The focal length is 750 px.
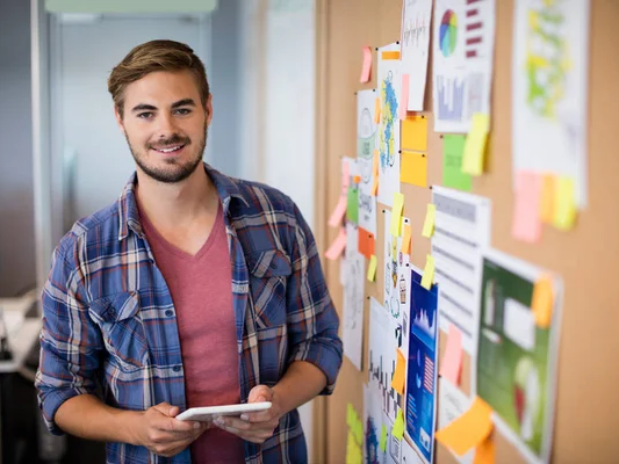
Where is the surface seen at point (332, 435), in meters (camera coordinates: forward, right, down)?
(2.67, 0.08, 0.72)

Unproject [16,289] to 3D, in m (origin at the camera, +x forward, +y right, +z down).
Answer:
(3.93, -1.52, 0.30)

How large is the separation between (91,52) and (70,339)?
221 cm

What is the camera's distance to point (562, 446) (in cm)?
105

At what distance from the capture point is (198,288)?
178 cm

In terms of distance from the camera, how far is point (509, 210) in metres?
1.16

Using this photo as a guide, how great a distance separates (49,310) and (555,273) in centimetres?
119

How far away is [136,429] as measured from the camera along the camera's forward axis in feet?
5.48

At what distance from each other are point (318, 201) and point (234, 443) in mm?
1060

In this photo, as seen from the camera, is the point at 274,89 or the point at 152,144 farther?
the point at 274,89

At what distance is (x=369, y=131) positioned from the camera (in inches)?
80.3

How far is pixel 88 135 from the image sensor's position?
3.61m

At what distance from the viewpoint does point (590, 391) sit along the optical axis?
991 mm

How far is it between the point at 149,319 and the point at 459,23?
3.09 feet

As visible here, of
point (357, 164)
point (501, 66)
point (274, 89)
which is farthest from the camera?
point (274, 89)

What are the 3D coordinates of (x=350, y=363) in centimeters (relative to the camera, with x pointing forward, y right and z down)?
(238, 13, 42)

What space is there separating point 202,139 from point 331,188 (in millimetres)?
801

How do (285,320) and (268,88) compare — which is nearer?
(285,320)

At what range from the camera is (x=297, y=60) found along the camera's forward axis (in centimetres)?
288

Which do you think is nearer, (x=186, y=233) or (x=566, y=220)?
(x=566, y=220)

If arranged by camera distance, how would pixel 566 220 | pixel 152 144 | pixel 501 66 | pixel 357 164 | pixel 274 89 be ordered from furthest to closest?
1. pixel 274 89
2. pixel 357 164
3. pixel 152 144
4. pixel 501 66
5. pixel 566 220

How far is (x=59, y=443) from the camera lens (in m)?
3.42

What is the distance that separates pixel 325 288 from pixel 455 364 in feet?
2.01
